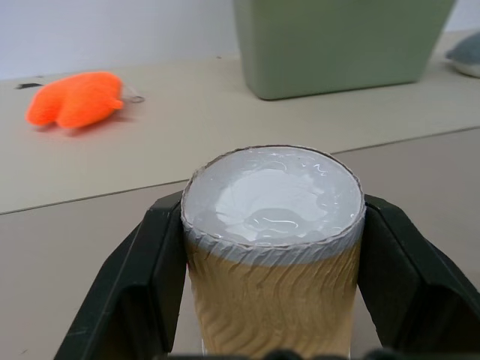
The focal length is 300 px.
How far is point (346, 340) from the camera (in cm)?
9.1
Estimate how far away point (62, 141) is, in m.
0.309
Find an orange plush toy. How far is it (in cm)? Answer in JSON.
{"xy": [74, 99], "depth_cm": 31.4}
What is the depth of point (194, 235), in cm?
7.4
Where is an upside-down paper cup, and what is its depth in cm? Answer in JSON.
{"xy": [274, 254], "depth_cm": 6.5}
